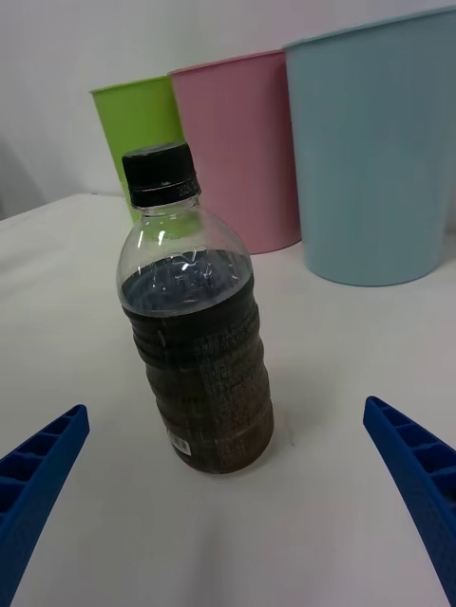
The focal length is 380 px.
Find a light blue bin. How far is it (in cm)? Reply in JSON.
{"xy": [375, 153], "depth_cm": 31.0}
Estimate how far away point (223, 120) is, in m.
0.41
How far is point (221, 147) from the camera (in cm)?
42.4
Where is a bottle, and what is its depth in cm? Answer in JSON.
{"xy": [196, 312], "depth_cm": 16.5}
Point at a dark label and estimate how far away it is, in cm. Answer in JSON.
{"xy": [203, 398], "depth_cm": 19.1}
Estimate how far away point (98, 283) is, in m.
0.49
